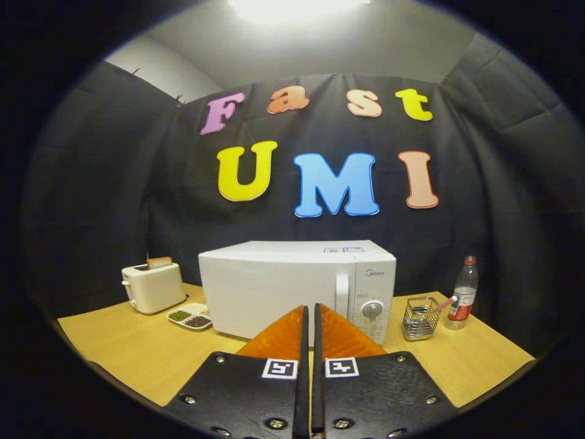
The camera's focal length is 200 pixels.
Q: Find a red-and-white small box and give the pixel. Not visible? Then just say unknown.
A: unknown
Q: Is a microwave in the frame?
A: Yes.
